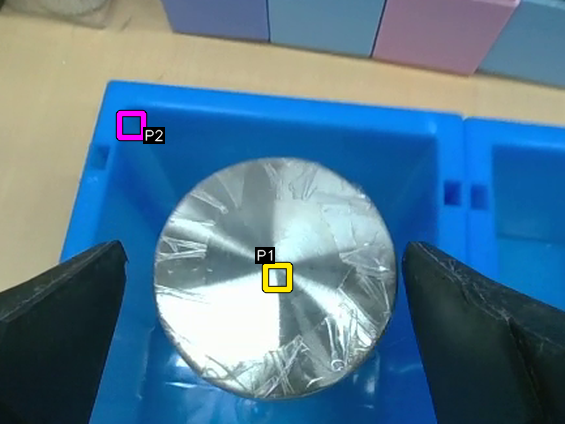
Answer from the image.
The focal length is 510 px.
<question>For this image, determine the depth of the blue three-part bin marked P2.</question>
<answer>8.4in.</answer>
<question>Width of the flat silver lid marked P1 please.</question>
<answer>2.4in.</answer>
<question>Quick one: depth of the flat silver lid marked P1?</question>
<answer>5.1in.</answer>
